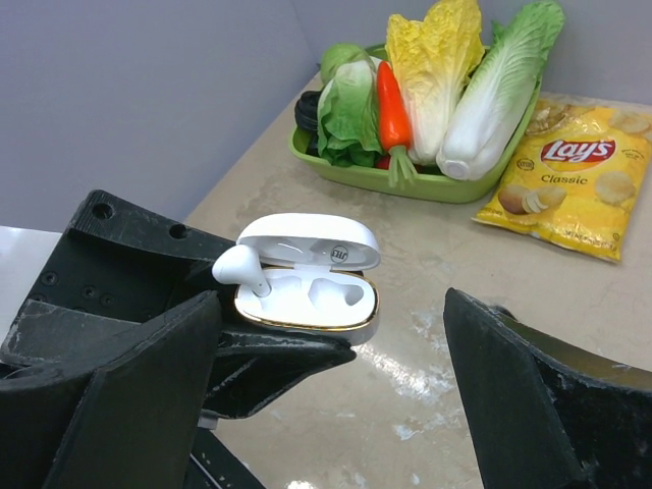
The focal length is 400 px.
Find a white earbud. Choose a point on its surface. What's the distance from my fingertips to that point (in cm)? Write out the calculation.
Where the fingertips would meet: at (330, 299), depth ~ 14.9 cm
White earbud: at (236, 267), depth ~ 14.2 cm
Ahead = object depth - fingertip depth = 14.2 - 14.9 = -0.7 cm
Right of the fingertips ~ -3.3 cm
Down from the fingertips ~ -1.2 cm
Distance = sqrt(ahead**2 + right**2 + down**2) = sqrt((-0.7)**2 + (-3.3)**2 + (-1.2)**2) = 3.6 cm
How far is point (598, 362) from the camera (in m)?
0.080
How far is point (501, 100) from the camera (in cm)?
46.8
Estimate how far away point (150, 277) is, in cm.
18.1
